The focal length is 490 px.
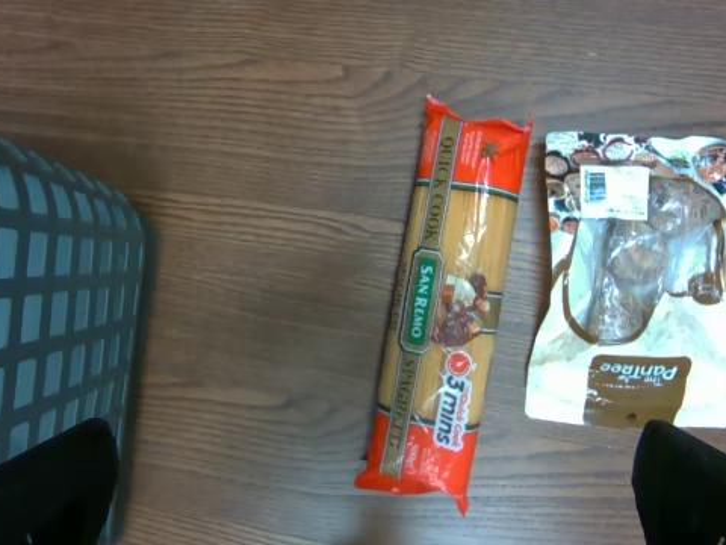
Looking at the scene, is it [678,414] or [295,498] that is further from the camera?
[295,498]

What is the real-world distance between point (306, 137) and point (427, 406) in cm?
24.1

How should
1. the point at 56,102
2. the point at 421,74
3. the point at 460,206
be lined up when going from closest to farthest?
the point at 460,206, the point at 421,74, the point at 56,102

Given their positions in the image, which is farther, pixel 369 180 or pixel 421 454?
pixel 369 180

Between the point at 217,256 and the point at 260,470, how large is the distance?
18.9 centimetres

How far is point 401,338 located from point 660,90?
28.4 cm

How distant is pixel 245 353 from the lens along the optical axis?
1.400ft

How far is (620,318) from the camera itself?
365 millimetres

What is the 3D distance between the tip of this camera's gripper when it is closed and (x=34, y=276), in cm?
24.6

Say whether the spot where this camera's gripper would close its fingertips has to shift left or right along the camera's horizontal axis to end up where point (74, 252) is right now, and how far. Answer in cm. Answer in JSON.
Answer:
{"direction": "left", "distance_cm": 17.5}

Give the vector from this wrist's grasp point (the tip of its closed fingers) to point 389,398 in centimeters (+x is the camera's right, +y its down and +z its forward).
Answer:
(2.0, 6.5, 28.9)

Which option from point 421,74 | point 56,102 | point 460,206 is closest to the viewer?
point 460,206

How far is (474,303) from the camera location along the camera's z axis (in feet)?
1.206

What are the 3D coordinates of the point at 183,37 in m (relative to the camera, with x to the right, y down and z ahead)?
(-0.157, -0.205, 0.429)

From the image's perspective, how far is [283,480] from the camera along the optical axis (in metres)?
0.425

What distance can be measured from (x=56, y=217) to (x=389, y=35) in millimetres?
287

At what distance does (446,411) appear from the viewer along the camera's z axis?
1.208 feet

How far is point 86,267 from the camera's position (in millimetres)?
312

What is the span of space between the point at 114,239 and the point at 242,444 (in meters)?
0.205

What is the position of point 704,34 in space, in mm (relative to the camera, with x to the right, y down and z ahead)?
(269, -188, 380)

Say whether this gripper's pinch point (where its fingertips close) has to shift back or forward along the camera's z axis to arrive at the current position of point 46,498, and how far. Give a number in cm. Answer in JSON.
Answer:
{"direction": "back", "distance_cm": 2.3}

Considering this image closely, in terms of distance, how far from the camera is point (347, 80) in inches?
16.24

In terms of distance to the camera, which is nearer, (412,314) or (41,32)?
(412,314)

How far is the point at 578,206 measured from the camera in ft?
1.195

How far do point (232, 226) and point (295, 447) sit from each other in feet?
0.650

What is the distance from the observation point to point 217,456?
432 mm

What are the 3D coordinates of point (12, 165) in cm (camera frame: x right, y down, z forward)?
(-17.9, -5.5, 25.1)
